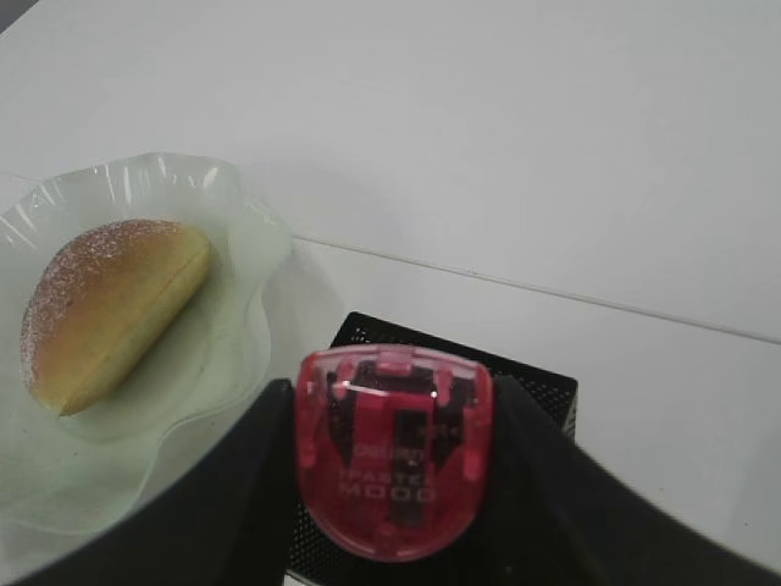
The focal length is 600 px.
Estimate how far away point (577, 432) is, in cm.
26.0
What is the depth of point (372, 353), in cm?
11.0
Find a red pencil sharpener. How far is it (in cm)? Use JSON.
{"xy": [393, 463], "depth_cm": 10.7}
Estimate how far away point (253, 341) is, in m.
0.283
